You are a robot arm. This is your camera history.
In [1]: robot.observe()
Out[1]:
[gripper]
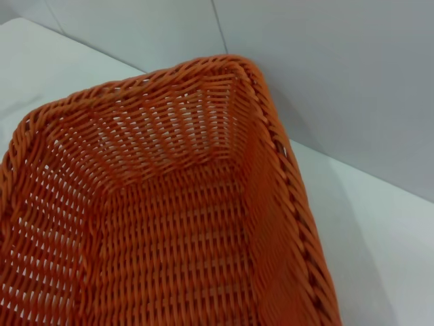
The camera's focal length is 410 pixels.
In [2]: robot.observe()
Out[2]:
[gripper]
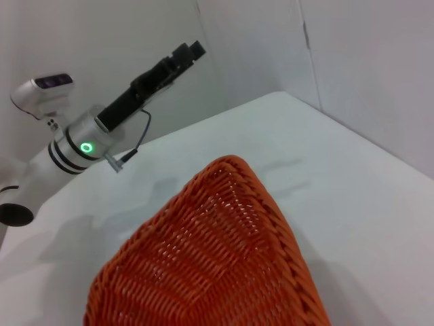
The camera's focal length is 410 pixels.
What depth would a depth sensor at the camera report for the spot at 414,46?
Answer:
42 centimetres.
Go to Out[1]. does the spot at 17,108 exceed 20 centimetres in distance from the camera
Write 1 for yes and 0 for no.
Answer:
1
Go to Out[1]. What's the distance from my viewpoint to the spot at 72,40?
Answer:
64 centimetres.
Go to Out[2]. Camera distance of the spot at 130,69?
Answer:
112 centimetres.
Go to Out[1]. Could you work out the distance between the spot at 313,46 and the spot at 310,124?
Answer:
8 centimetres.
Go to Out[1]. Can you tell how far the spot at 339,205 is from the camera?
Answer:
34 centimetres.
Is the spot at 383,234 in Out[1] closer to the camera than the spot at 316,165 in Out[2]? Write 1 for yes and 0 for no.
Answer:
1
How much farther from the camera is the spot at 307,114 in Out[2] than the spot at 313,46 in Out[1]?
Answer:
48 centimetres.
